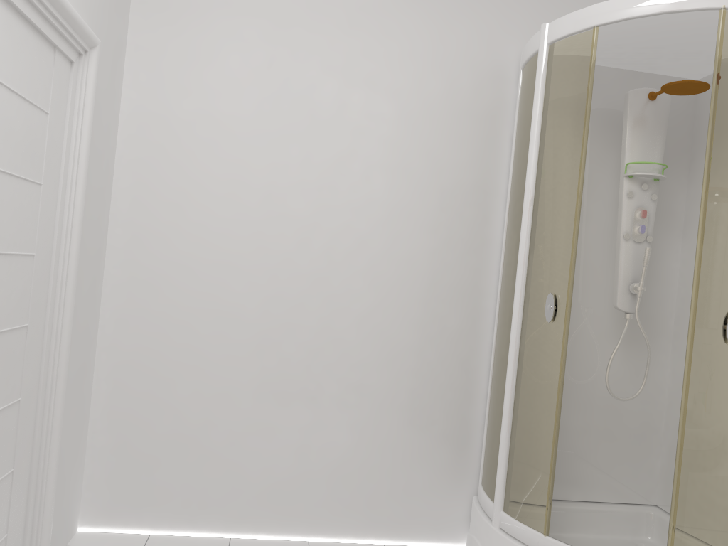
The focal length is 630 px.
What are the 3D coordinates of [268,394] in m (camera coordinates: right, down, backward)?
(-0.41, 0.52, -2.71)

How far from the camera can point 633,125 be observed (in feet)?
8.83

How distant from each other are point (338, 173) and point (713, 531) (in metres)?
1.90

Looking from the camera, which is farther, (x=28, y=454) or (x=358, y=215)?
(x=358, y=215)

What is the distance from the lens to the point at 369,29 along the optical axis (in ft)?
9.03

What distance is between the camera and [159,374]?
8.71 ft

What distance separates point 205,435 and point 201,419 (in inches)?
2.7

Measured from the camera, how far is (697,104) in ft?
9.55

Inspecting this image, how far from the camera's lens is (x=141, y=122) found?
2.63 metres

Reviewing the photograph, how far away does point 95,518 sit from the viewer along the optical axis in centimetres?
263

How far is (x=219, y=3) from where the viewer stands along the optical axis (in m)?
2.67

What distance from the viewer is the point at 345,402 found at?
9.05ft

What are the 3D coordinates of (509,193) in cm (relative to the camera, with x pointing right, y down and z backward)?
(64, -35, -278)

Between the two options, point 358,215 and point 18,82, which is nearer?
point 18,82

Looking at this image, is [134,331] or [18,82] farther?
[134,331]

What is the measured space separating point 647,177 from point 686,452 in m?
1.19

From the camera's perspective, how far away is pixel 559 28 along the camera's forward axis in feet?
7.89

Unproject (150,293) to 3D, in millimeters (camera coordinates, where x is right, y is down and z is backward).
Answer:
(-896, 85, -2644)

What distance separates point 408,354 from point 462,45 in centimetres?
139

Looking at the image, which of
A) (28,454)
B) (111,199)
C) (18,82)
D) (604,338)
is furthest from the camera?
(604,338)

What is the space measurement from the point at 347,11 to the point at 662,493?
8.49ft

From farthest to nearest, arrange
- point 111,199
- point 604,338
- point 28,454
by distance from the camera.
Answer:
point 604,338 → point 111,199 → point 28,454

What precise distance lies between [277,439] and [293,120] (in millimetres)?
1375
